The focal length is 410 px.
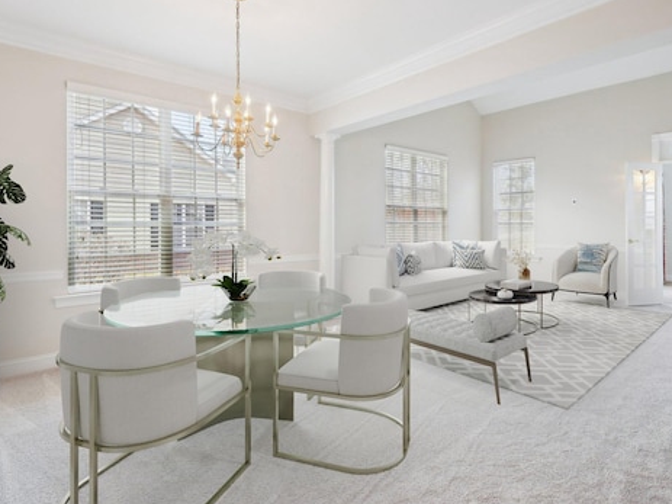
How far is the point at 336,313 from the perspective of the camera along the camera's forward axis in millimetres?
2279

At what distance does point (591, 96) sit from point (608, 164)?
1.22 metres

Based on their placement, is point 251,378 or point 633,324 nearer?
point 251,378

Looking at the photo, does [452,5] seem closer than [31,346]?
Yes

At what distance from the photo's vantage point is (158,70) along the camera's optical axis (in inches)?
166

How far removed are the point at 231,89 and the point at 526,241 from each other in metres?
5.86

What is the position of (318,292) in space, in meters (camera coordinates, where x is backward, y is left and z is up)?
(-2.99, 0.12, -0.29)

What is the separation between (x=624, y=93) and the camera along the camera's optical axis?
20.5ft

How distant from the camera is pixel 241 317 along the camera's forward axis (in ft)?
7.37

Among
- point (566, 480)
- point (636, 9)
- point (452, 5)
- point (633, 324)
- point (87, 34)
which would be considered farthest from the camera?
point (633, 324)

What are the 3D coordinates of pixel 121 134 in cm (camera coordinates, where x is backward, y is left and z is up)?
(-409, 207, 115)

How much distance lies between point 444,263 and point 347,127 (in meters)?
2.95

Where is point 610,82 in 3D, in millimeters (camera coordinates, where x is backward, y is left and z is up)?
(-6337, -4477, 2769)

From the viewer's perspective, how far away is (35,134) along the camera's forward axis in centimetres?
364

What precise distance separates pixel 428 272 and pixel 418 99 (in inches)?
114

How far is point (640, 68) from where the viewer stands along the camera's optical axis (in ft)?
19.5

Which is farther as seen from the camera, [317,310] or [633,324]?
[633,324]

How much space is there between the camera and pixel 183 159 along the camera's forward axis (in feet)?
14.7

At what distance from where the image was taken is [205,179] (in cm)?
462

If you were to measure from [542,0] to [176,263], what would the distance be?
4039 mm

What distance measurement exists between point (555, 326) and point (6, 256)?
17.8ft

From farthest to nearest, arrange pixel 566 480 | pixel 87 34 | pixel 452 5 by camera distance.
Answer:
pixel 87 34
pixel 452 5
pixel 566 480

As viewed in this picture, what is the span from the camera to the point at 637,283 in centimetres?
593
